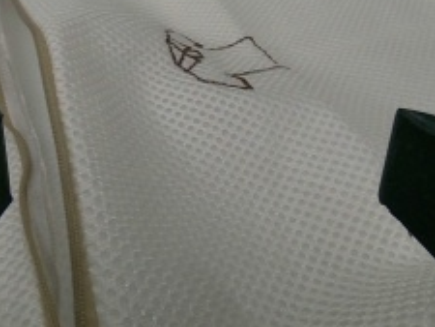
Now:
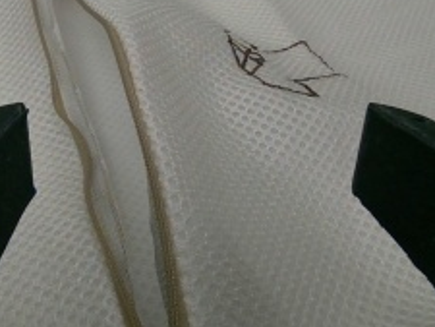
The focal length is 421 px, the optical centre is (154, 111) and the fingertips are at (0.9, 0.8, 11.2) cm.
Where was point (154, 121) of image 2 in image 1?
[72, 120]
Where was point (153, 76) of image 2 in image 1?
[76, 78]
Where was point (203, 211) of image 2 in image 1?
[118, 204]
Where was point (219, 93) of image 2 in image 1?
[153, 91]
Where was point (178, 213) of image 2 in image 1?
[90, 207]
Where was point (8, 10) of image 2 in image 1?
out of view
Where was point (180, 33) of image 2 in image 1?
[113, 35]
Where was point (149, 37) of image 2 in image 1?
[77, 41]
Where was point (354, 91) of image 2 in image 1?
[293, 82]
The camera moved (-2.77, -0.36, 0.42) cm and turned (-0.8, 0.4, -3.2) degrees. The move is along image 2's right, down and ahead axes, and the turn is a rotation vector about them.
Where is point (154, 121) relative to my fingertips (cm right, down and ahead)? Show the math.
Same point in image 1: (72, 120)
Lens distortion: small
With the camera's turn undone = (72, 120) rotated by (0.8, -0.4, 3.2) degrees = (69, 109)
Shift in x = 69 - 154 = -85 px
Pixels from centre = 69 - 154 = -85 px
Depth = (focal length * move right - pixels from centre * move ahead) / shift = (421 * (-2.77) - (-85) * 0.42) / (-85) = (-1166.17 - (-35.7)) / (-85) = -1130.47 / (-85) = 13.3 cm
Right of the camera = (x - centre x) * depth / focal length = (154 - 154) * 13.3 / 421 = 0.0 cm
Down from the camera = (y - centre y) * depth / focal length = (121 - 111) * 13.3 / 421 = 0.3 cm
From the fingertips = (right, down, depth) - fingertips = (0.0, 0.3, 13.3) - (0.9, 0.8, 11.2) = (-0.9, -0.5, 2.1) cm
If I closed now, would that point be between the fingertips? no
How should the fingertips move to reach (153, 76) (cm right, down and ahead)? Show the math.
Same point in image 1: (76, 78)
Lens distortion: small
With the camera's turn undone = (76, 78) rotated by (0.8, -0.4, 3.2) degrees = (75, 68)
Shift in x = 75 - 153 = -78 px
Pixels from centre = 75 - 154 = -79 px
Depth = (focal length * move right - pixels from centre * move ahead) / shift = (421 * (-2.77) - (-79) * 0.42) / (-78) = (-1166.17 - (-33.18)) / (-78) = -1132.99 / (-78) = 14.5 cm
Right of the camera = (x - centre x) * depth / focal length = (153 - 154) * 14.5 / 421 = 0.0 cm
Down from the camera = (y - centre y) * depth / focal length = (76 - 111) * 14.5 / 421 = -1.2 cm
From the fingertips = (right, down, depth) - fingertips = (0.0, -1.2, 14.5) - (0.9, 0.8, 11.2) = (-0.9, -2.0, 3.3) cm
If I closed now, would that point be between the fingertips? no
